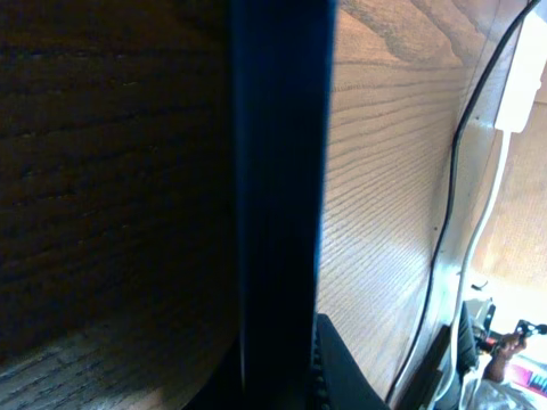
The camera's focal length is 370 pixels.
Is pixel (201, 234) nearer the camera than pixel (463, 54) is?
A: Yes B: No

A

When you look at this photo, can you tell me which of the two, pixel (378, 150) or pixel (59, 98), is positioned farther away from the camera that took it?
A: pixel (59, 98) B: pixel (378, 150)

B

Give me the depth of pixel (166, 251).
A: 5.5 inches B: 3.1 inches

B

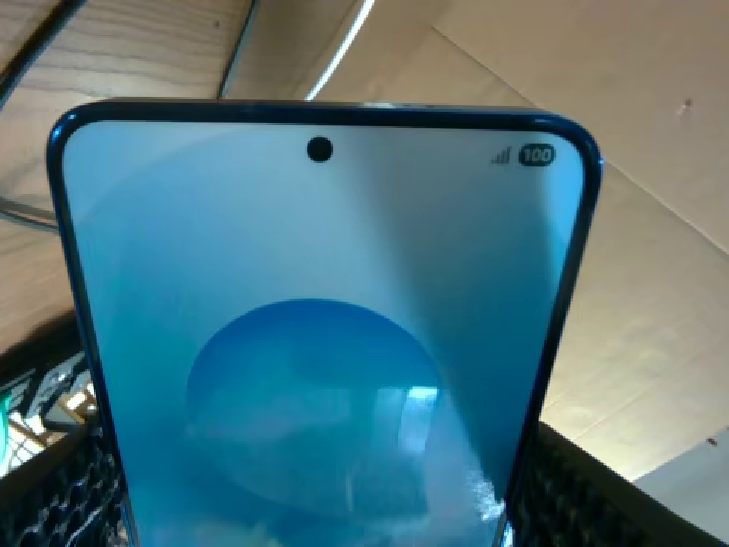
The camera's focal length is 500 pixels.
Is pixel (597, 476) nearer the camera than pixel (64, 356) is?
A: Yes B: No

A

When you look at this photo, can you tell me which of the two, pixel (489, 66) or pixel (494, 190), is positioned farther away from the camera that took it?
A: pixel (494, 190) B: pixel (489, 66)

B

Give me the depth of pixel (485, 322).
A: 1.5 inches B: 3.0 inches

B

